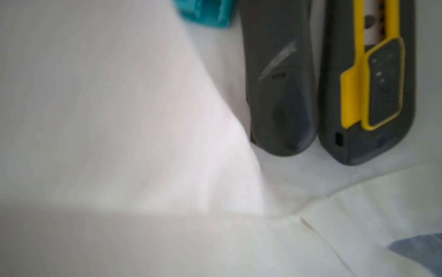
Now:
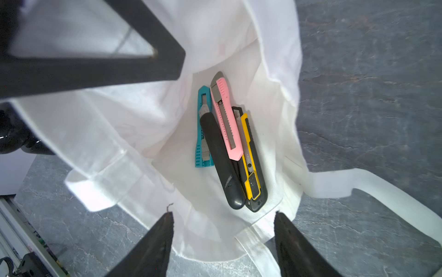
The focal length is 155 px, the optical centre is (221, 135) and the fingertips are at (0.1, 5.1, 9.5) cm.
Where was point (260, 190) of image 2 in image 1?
[402, 102]
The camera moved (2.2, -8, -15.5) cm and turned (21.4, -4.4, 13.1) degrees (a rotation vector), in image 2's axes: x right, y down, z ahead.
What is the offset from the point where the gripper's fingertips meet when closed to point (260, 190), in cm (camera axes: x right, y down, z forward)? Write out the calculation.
Same point in image 1: (402, 102)
Lens distortion: small
Without the rotation = (402, 102) rotated by (-21.4, 4.4, -13.1) degrees = (414, 117)
Disparity in x = 414 - 260 = 154 px
Pixels from centre = 414 - 221 = 193 px
Depth = (focal length × move right - pixels from centre × move ahead) / disparity = (155 × 2.2 - 193 × (-15.5)) / 154 = (341 - (-2991.5)) / 154 = 3332.5 / 154 = 21.6 cm
Right of the camera ≈ 5.4 cm
Down from the camera ≈ 7.2 cm
From the fingertips = (right, down, depth) - fingertips = (5.4, 7.2, 21.6) - (0.1, 5.1, 9.5) = (5.3, 2.1, 12.1) cm
Between the fingers? no
